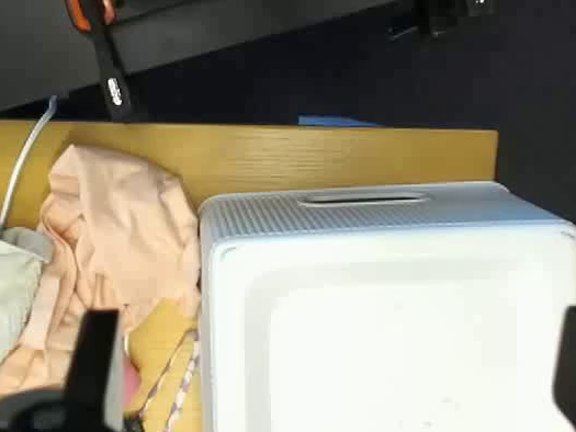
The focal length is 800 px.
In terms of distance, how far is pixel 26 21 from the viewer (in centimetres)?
58.7

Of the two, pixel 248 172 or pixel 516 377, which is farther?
pixel 248 172

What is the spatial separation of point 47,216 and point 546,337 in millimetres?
415

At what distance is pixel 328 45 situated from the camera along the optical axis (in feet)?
4.69

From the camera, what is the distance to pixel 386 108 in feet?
4.80

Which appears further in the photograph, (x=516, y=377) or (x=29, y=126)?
(x=29, y=126)

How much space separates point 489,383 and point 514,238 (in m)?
0.11

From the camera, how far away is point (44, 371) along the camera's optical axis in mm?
664

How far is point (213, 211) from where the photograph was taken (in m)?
0.69

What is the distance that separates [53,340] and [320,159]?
0.29 metres

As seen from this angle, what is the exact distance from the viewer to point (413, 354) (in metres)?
0.61

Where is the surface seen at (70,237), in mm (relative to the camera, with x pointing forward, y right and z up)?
(685, -190, -18)

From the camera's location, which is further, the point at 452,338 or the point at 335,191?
the point at 335,191

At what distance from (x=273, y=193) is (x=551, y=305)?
10.06 inches

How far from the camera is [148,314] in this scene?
714mm

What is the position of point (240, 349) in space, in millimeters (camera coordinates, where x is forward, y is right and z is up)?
(590, -35, -99)

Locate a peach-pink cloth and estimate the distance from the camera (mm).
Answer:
(124, 219), 683 mm

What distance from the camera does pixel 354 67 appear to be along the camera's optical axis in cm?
144.3
